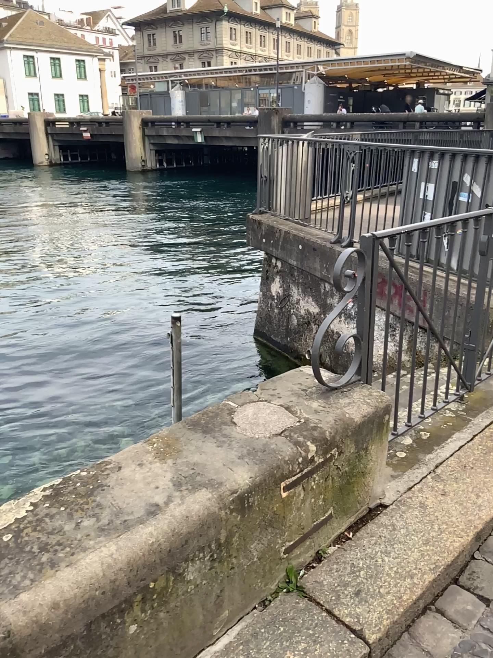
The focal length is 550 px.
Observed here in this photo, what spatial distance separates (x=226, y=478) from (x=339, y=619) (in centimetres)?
57

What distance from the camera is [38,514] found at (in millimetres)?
1418

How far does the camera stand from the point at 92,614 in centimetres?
125

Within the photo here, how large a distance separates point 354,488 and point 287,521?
40 cm

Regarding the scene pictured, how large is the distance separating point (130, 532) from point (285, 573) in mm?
665

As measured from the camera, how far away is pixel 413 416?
9.16 ft

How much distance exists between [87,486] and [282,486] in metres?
0.58

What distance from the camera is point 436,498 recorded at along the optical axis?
7.20 feet

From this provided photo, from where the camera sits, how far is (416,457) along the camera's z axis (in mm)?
2469

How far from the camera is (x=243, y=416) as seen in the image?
1899 mm

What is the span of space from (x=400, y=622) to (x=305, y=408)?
732 millimetres

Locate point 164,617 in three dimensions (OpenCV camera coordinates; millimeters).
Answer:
(-213, 776, 1441)

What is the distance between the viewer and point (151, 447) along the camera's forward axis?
5.60 feet

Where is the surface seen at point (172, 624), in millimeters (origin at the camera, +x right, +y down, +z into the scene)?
(-197, 811, 1469)

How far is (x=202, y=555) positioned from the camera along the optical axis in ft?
4.92

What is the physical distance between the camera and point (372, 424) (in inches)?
80.0

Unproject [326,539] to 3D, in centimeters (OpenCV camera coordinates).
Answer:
(29, 78, 196)
